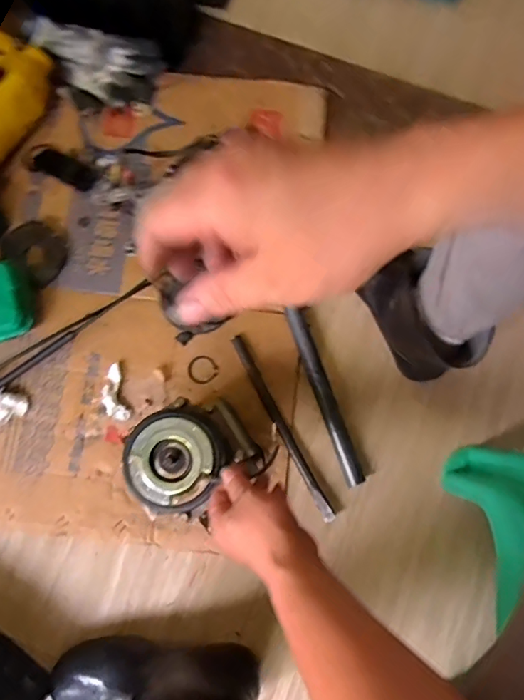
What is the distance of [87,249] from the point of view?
29.48 inches

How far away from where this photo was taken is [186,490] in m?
0.517

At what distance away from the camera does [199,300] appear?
9.78 inches

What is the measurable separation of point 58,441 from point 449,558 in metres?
0.549

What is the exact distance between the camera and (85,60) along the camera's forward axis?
771mm

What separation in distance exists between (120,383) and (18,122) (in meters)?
0.401

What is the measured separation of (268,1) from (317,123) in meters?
0.276

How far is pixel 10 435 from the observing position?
0.696 m

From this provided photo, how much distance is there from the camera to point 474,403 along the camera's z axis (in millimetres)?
727

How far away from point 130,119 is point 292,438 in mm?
537

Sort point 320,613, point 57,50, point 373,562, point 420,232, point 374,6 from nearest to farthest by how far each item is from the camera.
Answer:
1. point 420,232
2. point 320,613
3. point 373,562
4. point 57,50
5. point 374,6

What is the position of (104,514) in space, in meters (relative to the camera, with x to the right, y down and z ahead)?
(-0.208, 0.217, 0.682)

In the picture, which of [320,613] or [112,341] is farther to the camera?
[112,341]

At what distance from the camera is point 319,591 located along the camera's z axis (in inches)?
14.64

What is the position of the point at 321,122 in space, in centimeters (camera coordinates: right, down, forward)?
(8.9, -33.9, 77.1)

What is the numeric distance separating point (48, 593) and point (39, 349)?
32.1 cm

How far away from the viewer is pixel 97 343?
28.70 inches

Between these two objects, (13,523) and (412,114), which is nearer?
(13,523)

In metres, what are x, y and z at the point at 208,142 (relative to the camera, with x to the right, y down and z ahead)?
(-0.078, -0.304, 0.757)

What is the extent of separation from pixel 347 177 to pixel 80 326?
559 mm

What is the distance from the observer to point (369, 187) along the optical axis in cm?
20.7

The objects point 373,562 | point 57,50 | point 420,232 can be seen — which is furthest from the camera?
point 57,50

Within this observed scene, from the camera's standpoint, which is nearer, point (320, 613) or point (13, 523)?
point (320, 613)
